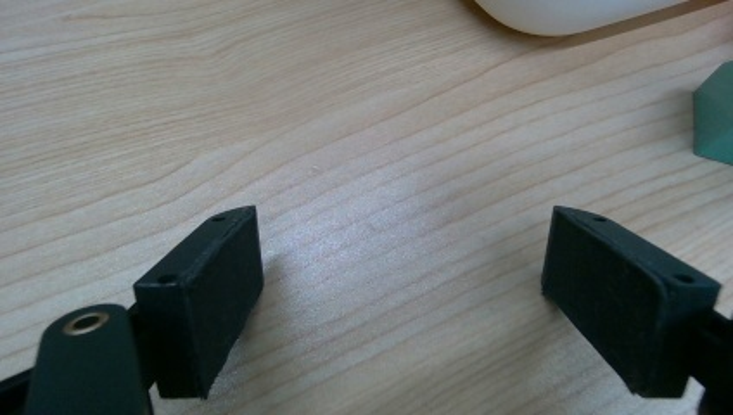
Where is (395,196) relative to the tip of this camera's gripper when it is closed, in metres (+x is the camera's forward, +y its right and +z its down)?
(0.002, -0.001, -0.011)

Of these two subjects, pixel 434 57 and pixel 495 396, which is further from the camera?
pixel 434 57

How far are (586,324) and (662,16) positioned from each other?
0.157 m

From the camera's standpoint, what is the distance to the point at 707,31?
0.502 feet

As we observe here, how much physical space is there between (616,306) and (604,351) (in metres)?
0.010

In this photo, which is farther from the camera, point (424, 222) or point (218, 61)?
point (218, 61)

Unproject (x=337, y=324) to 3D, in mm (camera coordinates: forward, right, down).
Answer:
(97, -8, 30)

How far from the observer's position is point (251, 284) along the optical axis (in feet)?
0.277

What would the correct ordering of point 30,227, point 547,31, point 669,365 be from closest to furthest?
point 669,365, point 30,227, point 547,31

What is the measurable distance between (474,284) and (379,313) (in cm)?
2.7

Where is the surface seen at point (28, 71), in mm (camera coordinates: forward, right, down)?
(141, -128, -52)

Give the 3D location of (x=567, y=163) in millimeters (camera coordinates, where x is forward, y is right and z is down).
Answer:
(122, 65, -15)

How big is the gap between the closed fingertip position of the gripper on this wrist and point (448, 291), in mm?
23

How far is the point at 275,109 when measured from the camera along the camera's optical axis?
13.2 cm

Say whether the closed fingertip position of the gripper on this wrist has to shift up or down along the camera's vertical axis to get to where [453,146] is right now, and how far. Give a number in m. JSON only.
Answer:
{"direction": "up", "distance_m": 0.028}

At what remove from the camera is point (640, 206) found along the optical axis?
0.114 metres

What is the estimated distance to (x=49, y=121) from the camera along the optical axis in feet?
0.426

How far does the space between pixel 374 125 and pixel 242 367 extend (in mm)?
84

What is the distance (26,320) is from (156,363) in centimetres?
6.7

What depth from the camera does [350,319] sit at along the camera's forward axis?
3.85 inches

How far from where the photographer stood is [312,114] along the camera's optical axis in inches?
5.17

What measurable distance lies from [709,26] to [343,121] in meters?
0.159

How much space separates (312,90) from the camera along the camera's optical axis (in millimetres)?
137

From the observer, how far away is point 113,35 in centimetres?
15.2

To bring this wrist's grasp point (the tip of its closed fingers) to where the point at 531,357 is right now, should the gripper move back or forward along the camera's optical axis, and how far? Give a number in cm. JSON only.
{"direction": "back", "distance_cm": 2.0}

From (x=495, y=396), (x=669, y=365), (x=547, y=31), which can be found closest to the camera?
(x=669, y=365)

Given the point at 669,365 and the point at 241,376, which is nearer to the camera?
the point at 669,365
